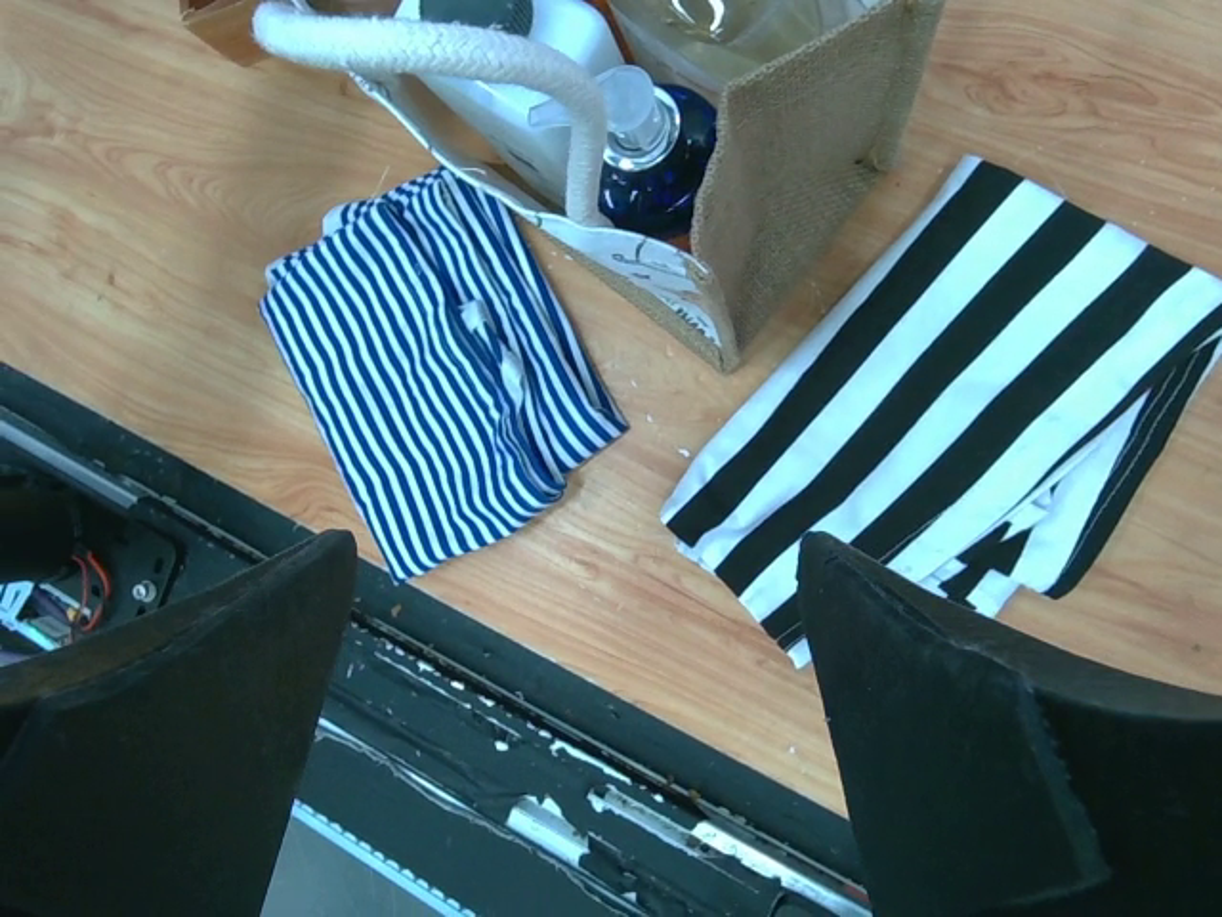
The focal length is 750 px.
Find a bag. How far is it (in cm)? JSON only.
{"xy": [812, 123], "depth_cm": 28.3}
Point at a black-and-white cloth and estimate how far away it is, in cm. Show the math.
Location: (969, 421)
Edge pixels: (831, 313), (1098, 553)
Size in pixels = sqrt((1098 - 831)^2 + (553 - 313)^2) = 359 px
Real size: about 16.4 cm
Depth = focal length * real size / size in pixels = 750 * 16.4 / 359 = 34.3 cm
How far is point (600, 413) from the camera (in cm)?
39.3
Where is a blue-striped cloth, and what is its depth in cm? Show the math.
Location: (447, 381)
Edge pixels: (319, 426), (557, 300)
Size in pixels = sqrt((557 - 319)^2 + (426 - 300)^2) = 269 px
Real size: about 15.8 cm
Depth = focal length * real size / size in pixels = 750 * 15.8 / 269 = 44.1 cm
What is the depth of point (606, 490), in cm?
41.0
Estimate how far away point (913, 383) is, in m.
0.349
